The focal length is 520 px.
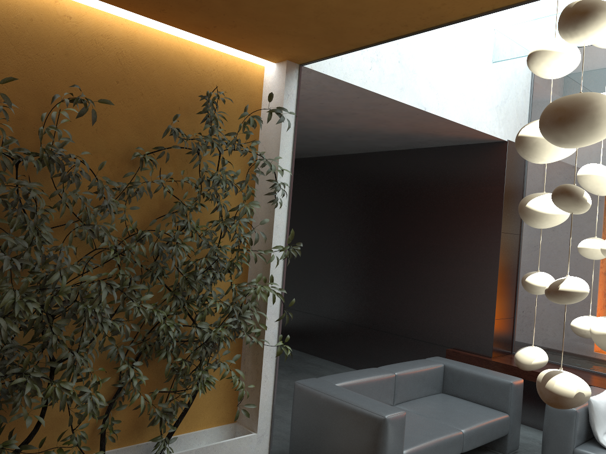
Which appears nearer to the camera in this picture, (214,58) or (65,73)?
(65,73)

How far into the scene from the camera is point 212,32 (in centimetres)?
325

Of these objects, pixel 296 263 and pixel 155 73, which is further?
pixel 296 263

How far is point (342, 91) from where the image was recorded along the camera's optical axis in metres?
4.33

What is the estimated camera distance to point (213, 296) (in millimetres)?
3330

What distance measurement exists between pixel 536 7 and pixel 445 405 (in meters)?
3.78

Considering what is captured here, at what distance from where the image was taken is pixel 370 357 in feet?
23.0

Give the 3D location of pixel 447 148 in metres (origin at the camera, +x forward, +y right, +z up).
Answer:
(6.34, 1.75, 0.95)

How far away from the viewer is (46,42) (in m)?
2.85

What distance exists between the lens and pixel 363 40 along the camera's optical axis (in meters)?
3.18

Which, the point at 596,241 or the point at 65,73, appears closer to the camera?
the point at 596,241

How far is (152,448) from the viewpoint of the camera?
335 cm

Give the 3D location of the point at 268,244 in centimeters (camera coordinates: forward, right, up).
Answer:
(366, -24, -12)

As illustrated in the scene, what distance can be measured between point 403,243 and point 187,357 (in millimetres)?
4048

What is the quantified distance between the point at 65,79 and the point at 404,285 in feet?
15.9

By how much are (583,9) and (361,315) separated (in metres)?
6.32

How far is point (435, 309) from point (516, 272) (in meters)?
1.02

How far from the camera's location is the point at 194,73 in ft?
11.3

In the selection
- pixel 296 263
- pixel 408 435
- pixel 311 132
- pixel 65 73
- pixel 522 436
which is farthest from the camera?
pixel 296 263

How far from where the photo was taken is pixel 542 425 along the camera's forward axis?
5.31 meters

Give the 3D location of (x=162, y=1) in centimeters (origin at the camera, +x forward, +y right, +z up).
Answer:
(285, -76, 123)

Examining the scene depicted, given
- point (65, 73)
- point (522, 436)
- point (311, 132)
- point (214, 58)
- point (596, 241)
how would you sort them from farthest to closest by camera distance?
1. point (311, 132)
2. point (522, 436)
3. point (214, 58)
4. point (65, 73)
5. point (596, 241)

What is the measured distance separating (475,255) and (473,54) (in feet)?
7.21
